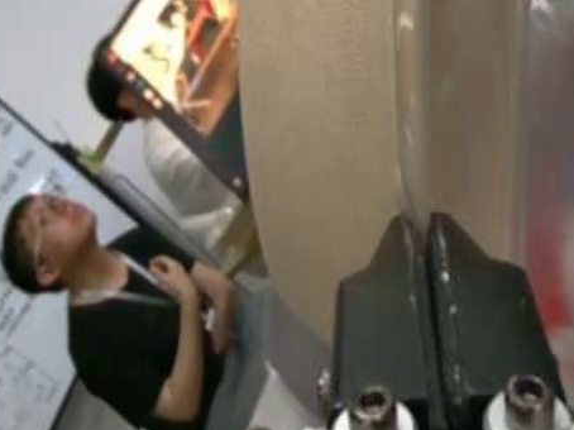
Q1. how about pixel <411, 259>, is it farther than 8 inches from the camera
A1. no

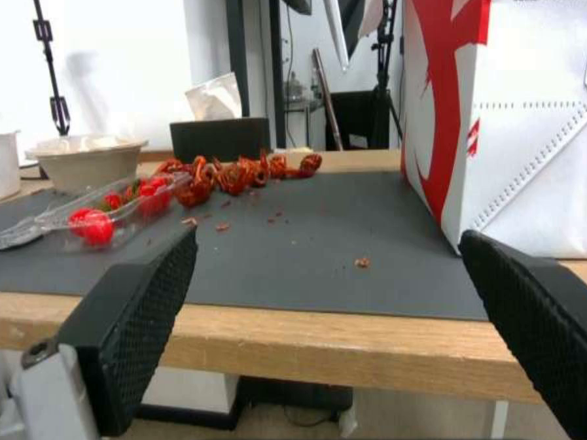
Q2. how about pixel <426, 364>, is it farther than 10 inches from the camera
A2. no

